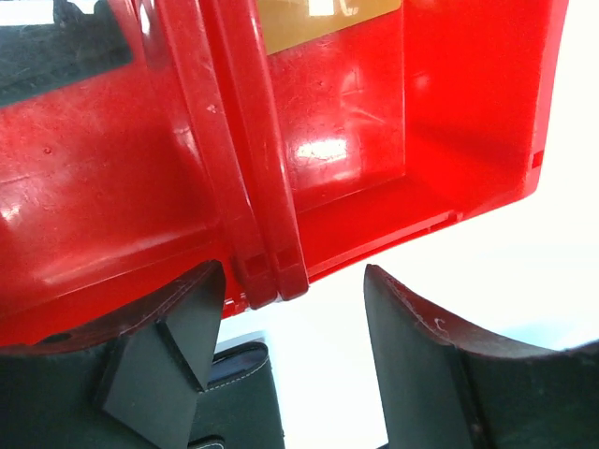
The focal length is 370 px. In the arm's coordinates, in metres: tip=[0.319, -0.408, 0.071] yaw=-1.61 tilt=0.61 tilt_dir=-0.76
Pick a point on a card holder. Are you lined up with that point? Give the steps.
Card holder: pixel (239, 398)
Going straight down, the gripper lands at: (249, 218)
Gap right in the picture: about -0.017 m
Gap up in the picture: about -0.107 m
Picture right, in the arm's axes = (cos(yaw), sin(yaw)) = (cos(-1.61), sin(-1.61)) = (-0.039, -0.999)
Picture up, in the arm's axes = (-sin(yaw), cos(yaw)) = (0.999, -0.039)
Move = gap right * picture right + gap up * picture up = -0.017 * (-0.039, -0.999) + (-0.107) * (0.999, -0.039) = (-0.106, 0.021) m
Target = tip + move = (0.319, -0.408) + (-0.106, 0.021) = (0.213, -0.387) m
Distance to move = sqrt((-0.106)^2 + 0.021^2) = 0.108 m
Lined up (within 0.02 m)? 0.108 >= 0.02, so no
